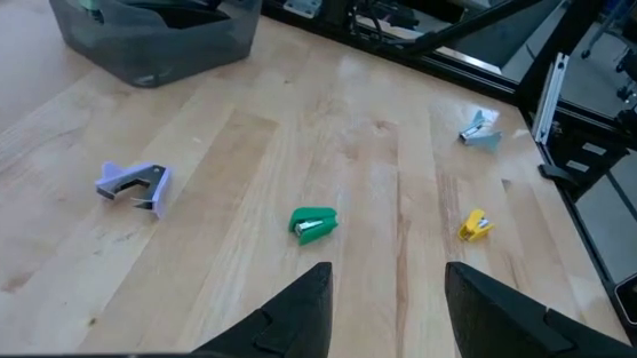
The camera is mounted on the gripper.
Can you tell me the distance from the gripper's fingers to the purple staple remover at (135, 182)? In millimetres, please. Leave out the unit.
244
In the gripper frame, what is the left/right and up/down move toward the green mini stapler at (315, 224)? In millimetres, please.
left 42 and down 58
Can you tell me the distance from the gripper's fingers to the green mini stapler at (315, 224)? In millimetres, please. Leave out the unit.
195
